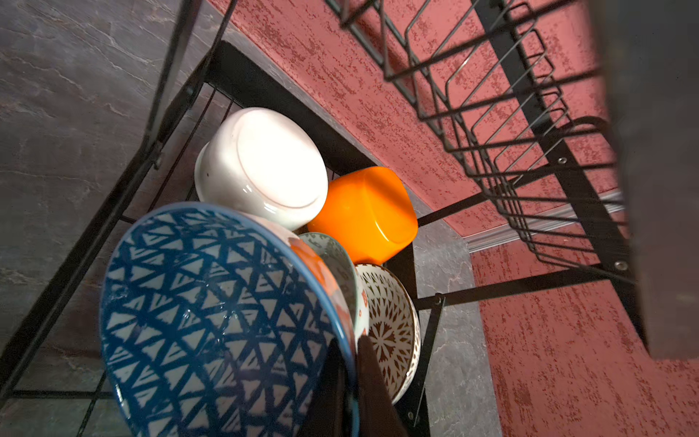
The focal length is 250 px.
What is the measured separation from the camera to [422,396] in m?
0.238

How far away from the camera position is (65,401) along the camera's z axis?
0.444 feet

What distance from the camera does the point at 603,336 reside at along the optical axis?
1.514 ft

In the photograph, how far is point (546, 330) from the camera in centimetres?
52.3

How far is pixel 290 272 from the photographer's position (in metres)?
0.126

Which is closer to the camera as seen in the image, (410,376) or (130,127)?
(410,376)

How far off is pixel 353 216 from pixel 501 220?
57.6 centimetres

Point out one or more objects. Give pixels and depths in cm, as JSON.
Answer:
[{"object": "blue triangle-patterned bowl", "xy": [211, 321], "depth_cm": 13.6}, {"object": "white bowl", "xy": [260, 166], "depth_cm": 18.7}]

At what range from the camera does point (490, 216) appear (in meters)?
0.633

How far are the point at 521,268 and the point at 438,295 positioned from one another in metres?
0.490

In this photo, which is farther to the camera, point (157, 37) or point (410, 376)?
point (157, 37)

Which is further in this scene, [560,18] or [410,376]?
[560,18]

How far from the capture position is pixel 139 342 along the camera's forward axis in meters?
0.116

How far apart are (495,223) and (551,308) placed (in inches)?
8.41

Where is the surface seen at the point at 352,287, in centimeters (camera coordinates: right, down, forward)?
(0.4, 4.3, 15.2)

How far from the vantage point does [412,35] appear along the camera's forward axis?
33.9 cm

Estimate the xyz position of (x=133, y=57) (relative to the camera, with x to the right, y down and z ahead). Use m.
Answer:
(-0.194, -0.133, 0.225)

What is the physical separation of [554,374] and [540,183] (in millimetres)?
361
